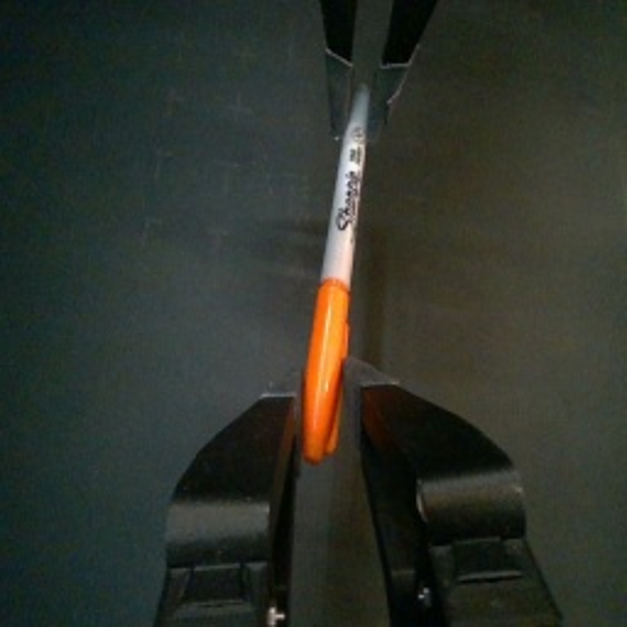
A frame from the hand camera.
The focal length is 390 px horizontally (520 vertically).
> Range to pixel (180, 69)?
297 millimetres
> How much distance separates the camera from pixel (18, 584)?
216 millimetres
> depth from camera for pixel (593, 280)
276 millimetres
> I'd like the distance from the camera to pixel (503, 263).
275 millimetres
